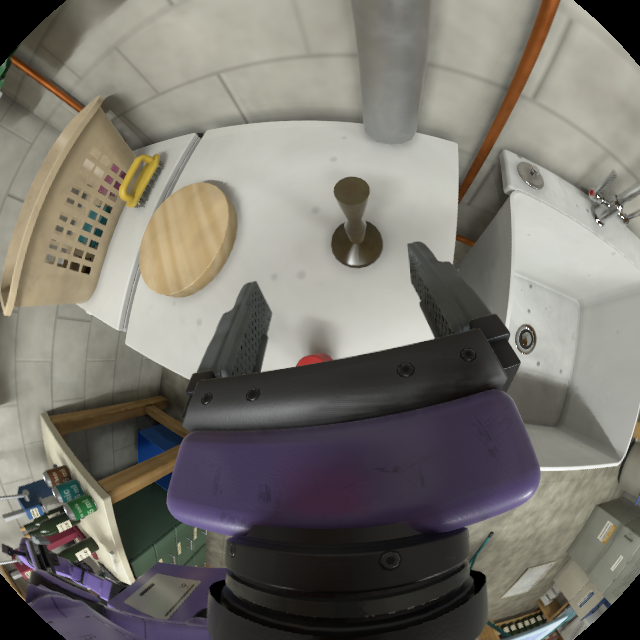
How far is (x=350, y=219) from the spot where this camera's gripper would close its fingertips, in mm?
146

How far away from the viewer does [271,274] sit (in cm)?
37.7

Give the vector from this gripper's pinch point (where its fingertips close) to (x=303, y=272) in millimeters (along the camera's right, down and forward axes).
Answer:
(-34, -47, 217)

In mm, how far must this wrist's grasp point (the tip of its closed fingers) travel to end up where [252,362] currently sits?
70

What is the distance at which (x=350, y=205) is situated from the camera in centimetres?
22.0

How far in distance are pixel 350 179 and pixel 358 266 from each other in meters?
0.14

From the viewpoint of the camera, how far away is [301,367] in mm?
71

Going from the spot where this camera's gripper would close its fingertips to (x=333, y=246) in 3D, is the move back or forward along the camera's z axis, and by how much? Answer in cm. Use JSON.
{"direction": "forward", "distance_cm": 20.3}

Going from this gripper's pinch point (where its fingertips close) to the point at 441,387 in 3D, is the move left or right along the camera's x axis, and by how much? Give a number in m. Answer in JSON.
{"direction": "right", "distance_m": 0.020}

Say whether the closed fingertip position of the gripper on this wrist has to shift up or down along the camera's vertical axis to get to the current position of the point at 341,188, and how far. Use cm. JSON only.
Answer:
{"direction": "up", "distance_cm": 10.7}

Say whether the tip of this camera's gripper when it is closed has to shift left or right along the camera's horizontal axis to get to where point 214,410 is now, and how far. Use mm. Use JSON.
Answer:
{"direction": "left", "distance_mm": 41}

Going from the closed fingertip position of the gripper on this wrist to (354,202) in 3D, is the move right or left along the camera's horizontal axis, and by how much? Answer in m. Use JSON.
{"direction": "right", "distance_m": 0.024}

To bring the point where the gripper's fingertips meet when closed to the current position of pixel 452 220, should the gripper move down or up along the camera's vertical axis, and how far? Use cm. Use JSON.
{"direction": "up", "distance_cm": 13.5}

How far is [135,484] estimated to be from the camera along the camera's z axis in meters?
0.57

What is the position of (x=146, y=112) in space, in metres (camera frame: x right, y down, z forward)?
(-0.487, -0.583, 0.387)

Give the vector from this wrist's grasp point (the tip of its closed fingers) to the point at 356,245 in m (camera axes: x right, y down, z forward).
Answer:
(0.043, -0.081, 0.185)

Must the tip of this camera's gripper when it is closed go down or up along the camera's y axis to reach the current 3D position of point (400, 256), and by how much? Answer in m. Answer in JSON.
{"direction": "up", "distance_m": 0.070}

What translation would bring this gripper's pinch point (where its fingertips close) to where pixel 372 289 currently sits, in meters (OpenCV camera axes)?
(0.067, -0.019, 0.196)

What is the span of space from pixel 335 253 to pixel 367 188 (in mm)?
142

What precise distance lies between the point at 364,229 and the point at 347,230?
2.2 cm
